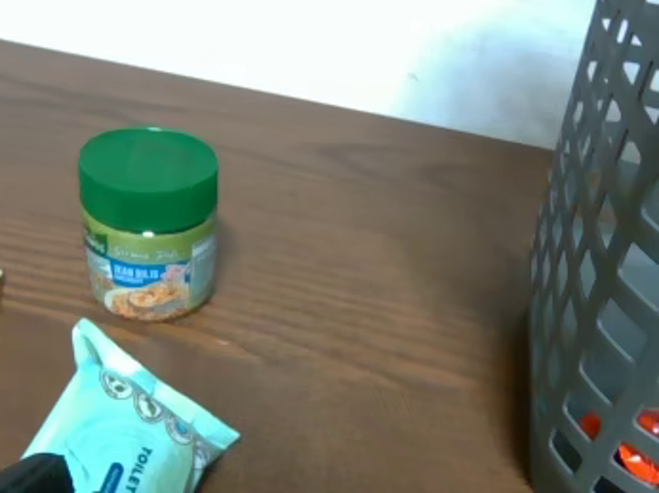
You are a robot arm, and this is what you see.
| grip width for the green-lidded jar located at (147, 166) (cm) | 6 |
